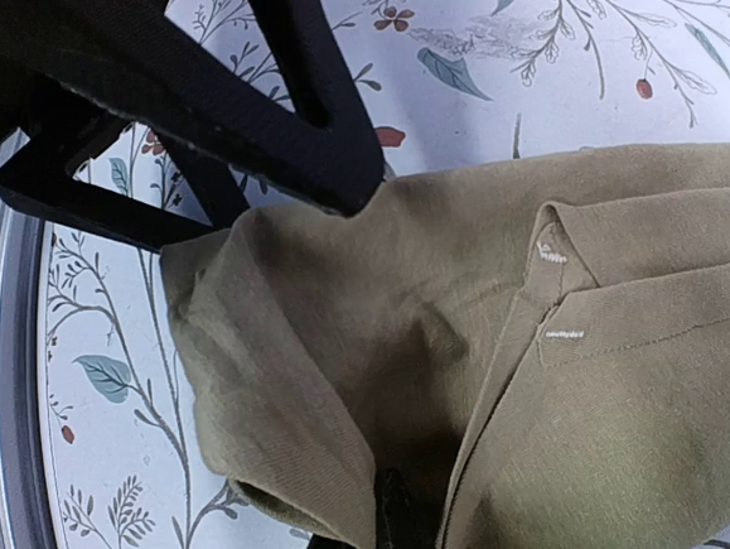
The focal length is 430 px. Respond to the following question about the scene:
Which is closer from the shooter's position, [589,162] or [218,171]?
[589,162]

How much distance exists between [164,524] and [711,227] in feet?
0.57

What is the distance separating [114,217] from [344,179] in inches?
2.66

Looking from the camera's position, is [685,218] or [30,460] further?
[30,460]

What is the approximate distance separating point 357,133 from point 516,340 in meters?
0.06

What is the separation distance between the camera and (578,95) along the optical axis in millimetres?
111

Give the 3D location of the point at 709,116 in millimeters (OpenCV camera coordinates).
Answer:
(108, -48, 98)

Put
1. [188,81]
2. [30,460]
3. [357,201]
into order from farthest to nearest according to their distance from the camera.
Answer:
[30,460] > [357,201] > [188,81]

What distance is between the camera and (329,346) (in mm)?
97

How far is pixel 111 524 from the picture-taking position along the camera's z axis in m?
0.11

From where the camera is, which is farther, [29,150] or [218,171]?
[218,171]

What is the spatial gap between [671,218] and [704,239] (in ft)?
0.03

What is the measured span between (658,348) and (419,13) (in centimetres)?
13.4

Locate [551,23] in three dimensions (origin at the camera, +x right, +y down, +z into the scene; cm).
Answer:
(6.5, -8.6, 12.1)

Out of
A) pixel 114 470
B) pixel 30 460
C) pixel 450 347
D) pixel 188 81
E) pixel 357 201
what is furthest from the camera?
pixel 30 460

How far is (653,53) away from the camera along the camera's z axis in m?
0.11

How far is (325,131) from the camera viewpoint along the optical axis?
6.9 centimetres

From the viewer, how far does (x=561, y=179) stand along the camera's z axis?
0.10 m

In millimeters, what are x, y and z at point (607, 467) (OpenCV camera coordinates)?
(52, 41, 75)

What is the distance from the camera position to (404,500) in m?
0.08

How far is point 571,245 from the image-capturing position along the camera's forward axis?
0.296 feet

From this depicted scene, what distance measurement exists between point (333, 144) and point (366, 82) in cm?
7.5

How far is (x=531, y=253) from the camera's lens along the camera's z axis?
0.309 ft
